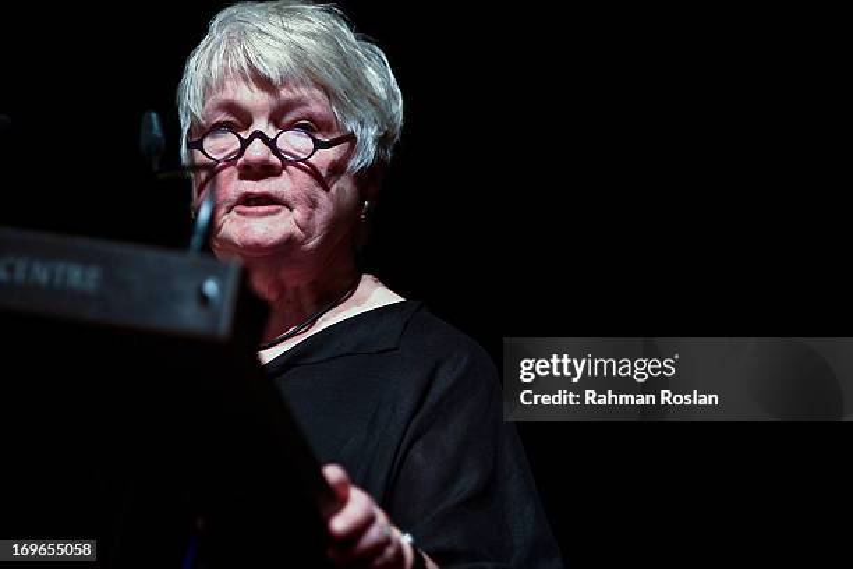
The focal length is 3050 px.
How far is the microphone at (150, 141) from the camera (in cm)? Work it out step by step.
Edge pixels: (152, 110), (152, 171)
Actual size parallel to the image plane: about 4.2 cm
Size in the image = 171 - 110 = 61 px
Depth = focal length * actual size / size in the image = 3050 * 4.2 / 61 = 210.0 cm
